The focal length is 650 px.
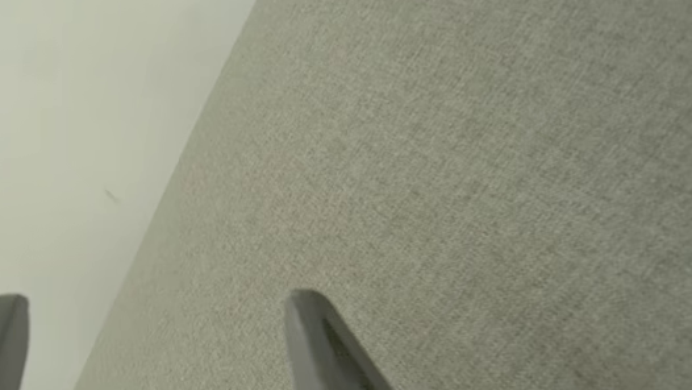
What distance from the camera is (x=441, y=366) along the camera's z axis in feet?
0.61

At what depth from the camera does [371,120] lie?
0.833 ft

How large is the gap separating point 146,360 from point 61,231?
1.026 ft

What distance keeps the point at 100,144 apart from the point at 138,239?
0.348ft

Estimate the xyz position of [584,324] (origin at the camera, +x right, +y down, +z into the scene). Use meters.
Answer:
(0.054, 0.031, 0.163)

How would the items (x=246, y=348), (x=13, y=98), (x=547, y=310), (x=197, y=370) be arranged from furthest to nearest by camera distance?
(x=13, y=98), (x=197, y=370), (x=246, y=348), (x=547, y=310)

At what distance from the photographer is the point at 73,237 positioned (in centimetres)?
61.2

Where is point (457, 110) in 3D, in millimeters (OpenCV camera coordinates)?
(33, -25, 220)

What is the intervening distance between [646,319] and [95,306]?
0.59 metres

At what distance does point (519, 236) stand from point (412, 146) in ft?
0.19

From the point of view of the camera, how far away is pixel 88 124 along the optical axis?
0.58 m

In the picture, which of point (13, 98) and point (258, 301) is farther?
point (13, 98)

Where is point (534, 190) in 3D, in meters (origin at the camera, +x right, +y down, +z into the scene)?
(0.048, 0.000, 0.187)

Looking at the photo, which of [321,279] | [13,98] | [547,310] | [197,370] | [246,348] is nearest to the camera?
[547,310]

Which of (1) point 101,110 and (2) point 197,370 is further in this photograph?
(1) point 101,110

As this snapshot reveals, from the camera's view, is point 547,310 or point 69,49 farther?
point 69,49

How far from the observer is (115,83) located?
57.7 cm

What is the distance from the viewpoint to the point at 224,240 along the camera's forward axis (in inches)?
12.56

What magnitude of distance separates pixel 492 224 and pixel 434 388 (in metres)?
0.05

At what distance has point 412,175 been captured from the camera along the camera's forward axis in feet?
0.73

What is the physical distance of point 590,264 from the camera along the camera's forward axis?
168 mm

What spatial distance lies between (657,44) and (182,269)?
0.816 feet

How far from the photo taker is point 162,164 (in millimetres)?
618
